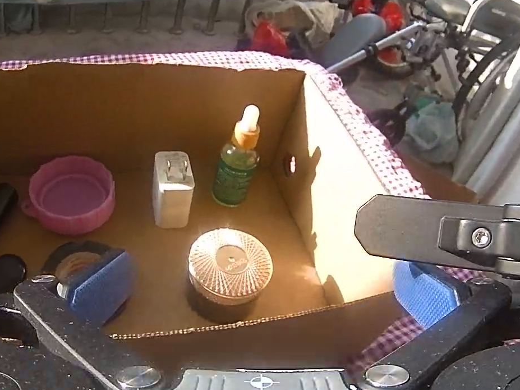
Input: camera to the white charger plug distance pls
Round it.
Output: 12 inches
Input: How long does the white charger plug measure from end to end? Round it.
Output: 2 inches
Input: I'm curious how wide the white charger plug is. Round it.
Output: 1 inch
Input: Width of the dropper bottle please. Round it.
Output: 1 inch
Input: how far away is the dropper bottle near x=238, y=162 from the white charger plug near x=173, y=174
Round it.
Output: 2 inches
